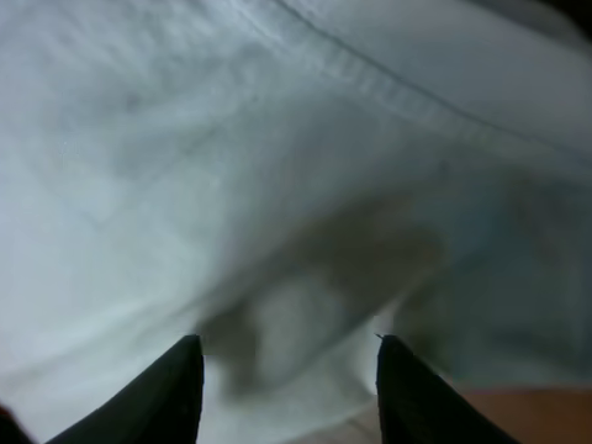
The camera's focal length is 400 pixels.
Q: In this picture, how far from the camera is the surface at x=28, y=202? Report lengths in cm.
A: Around 15.0 cm.
Q: How far is the cloth @ x=269, y=185 located from the surface at x=479, y=343? Report lengths in cm.
A: The distance is about 7.0 cm.
Q: Give me the depth of the surface at x=86, y=197. Report lengths in cm.
A: The camera is 13.7 cm from the surface at x=86, y=197.
